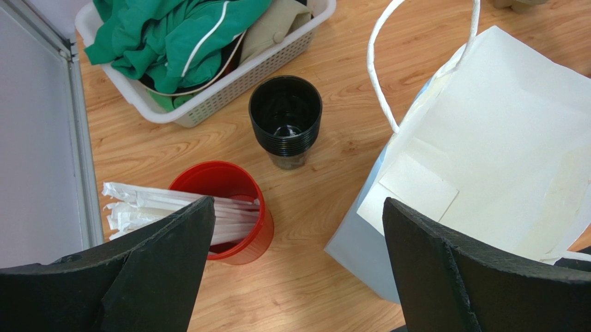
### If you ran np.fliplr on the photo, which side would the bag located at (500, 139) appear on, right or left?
Left.

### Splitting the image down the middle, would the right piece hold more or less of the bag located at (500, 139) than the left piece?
More.

